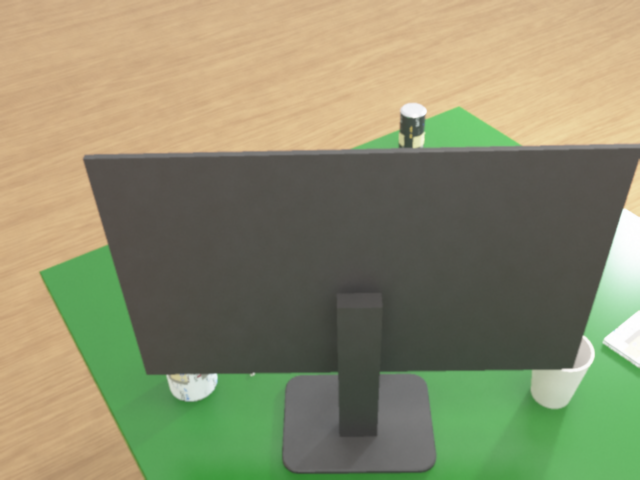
Work out how far the can located at column 412, row 126 is from the camera's viewpoint. Tell me briefly. Around 1486 mm.
is the monitor located at column 361, row 275 behind the surface at column 245, row 388 depth-wise
Reply YES or NO. NO
Can you tell how far the surface at column 615, row 395 is from the camera? Tell me briefly. Roughly 1095 mm from the viewpoint.
What is the Euclidean distance between the can located at column 412, row 126 and the monitor located at column 361, row 275? Tell me briefly. 694 mm or so.
Depth estimate for the surface at column 96, row 57, please. Tell me briefly. Roughly 3656 mm.
What's the camera depth reading for the surface at column 303, row 428? Tell me briefly. About 1055 mm.
In this picture, how far from the camera is the surface at column 572, row 379? Answer in a sentence. The depth is 1020 mm.
